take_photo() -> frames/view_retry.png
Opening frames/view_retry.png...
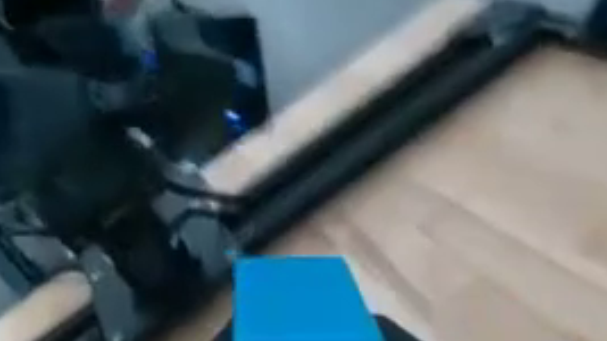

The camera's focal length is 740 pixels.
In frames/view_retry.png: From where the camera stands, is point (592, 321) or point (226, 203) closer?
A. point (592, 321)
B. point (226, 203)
A
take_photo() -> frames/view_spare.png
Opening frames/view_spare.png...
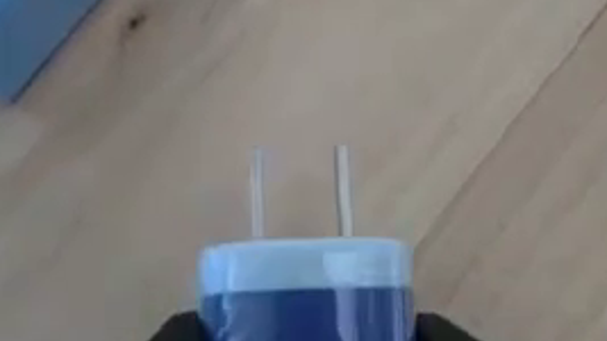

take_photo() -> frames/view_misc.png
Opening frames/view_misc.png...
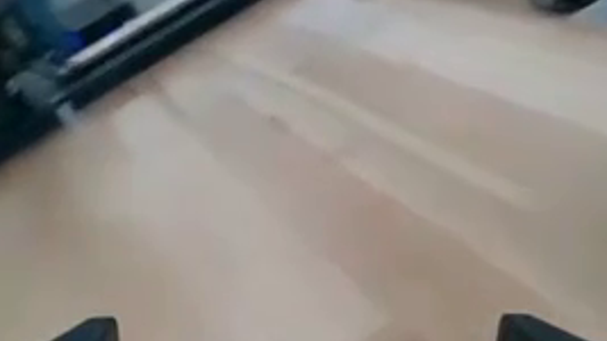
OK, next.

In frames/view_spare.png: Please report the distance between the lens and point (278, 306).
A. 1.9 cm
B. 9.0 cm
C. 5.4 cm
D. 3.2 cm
B
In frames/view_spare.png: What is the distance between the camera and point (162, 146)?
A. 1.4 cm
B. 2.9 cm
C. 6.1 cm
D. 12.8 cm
D
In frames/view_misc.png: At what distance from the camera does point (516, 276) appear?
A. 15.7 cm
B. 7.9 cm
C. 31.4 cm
C
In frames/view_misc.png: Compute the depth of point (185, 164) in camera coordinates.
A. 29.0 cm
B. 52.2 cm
B
